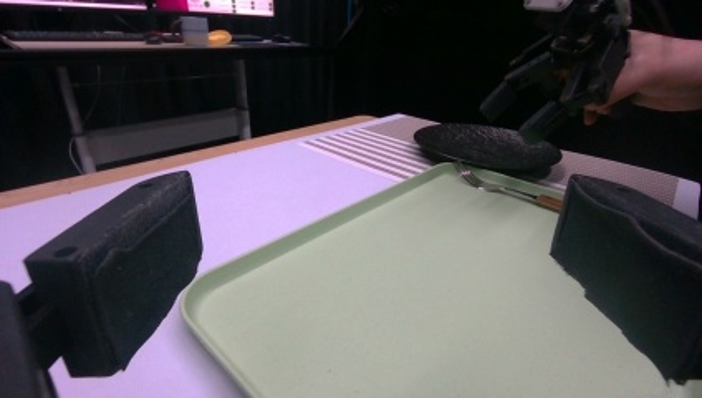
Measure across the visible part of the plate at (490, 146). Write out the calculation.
True span ≈ 20.2 cm
Opposite edges: (414, 135), (560, 159)
Apparent span = √((560 - 414)² + (159 - 135)²) = 148 px
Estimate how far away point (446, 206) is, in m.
0.388
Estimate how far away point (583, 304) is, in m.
0.255
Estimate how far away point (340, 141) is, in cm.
58.3
